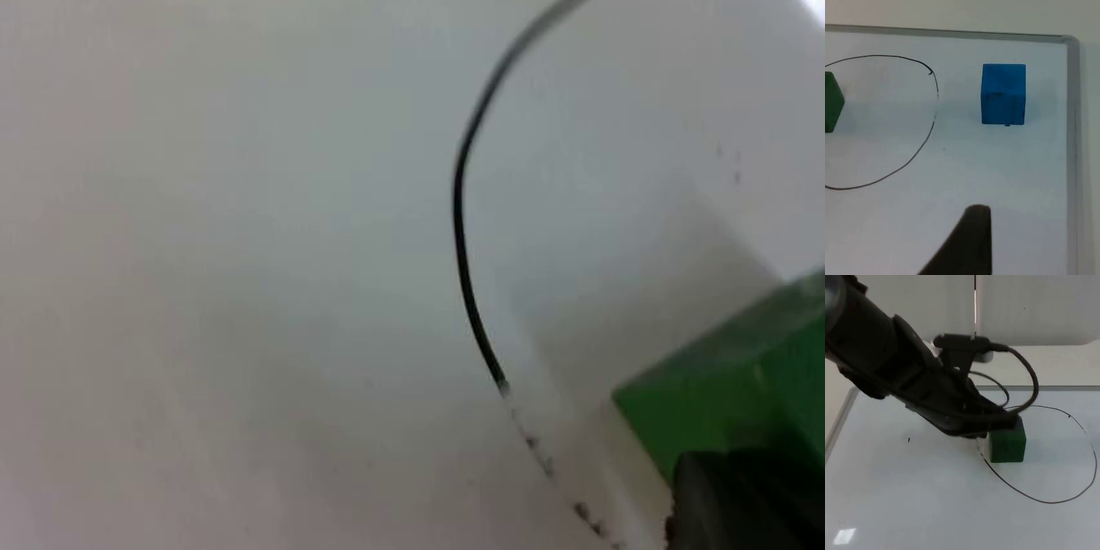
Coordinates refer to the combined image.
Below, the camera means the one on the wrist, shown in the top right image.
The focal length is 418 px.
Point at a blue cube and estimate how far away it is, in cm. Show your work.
Location: (1003, 93)
Endpoints: (1002, 64), (1002, 124)
Apparent size = 124 − 64 = 60 px
Real size ≈ 6.9 cm
Depth = focal length × real size ÷ apparent size = 418 × 6.9 ÷ 60 = 48.1 cm
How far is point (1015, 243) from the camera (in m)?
0.388
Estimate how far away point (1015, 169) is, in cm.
44.2
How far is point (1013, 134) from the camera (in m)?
0.473
